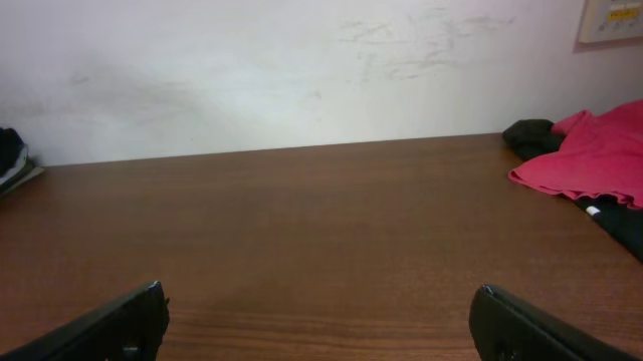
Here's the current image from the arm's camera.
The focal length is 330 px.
1. Estimate the left/right move needed to align the gripper with the cloth at x=619, y=220. In m, please. Digits only. Positive means right.
0.315
2. distance camera the cloth at x=619, y=220
In m, please. Digits only.
0.339
